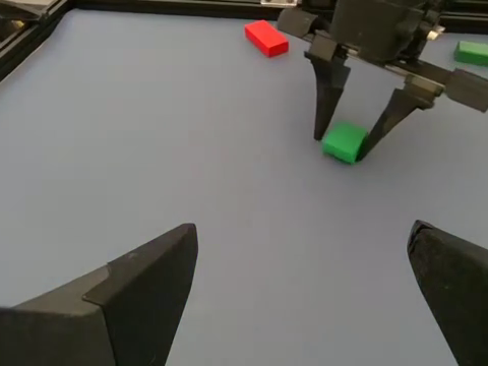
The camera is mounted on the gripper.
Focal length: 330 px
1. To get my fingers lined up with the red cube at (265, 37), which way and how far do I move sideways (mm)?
left: 20 mm
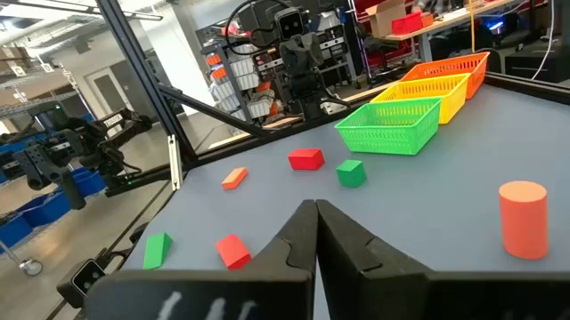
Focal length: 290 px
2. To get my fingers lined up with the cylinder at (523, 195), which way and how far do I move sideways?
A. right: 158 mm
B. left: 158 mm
A
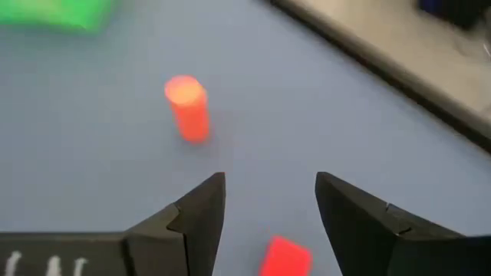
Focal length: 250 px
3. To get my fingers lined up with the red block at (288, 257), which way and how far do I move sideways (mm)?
right: 16 mm
